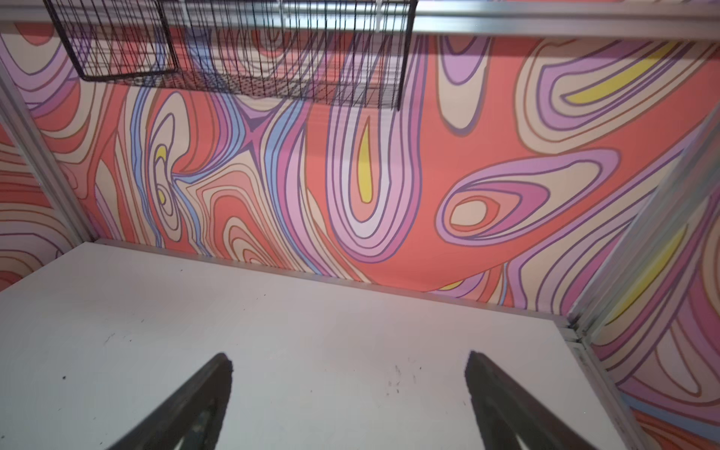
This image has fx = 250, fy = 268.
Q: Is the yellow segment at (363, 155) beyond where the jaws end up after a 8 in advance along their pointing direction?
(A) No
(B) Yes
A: B
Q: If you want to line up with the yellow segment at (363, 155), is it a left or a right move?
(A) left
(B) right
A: B
